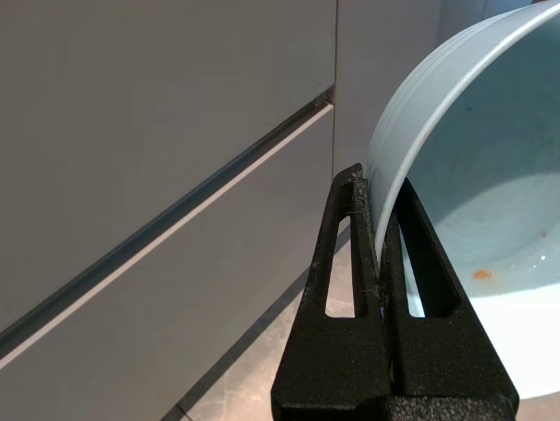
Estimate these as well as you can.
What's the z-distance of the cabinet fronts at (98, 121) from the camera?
about 13.0in
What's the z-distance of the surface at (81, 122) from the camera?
about 12.6in
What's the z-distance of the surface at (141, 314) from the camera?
about 18.7in
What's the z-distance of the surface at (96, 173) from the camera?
about 13.7in
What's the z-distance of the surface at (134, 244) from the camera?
about 17.0in
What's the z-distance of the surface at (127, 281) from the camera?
about 17.1in
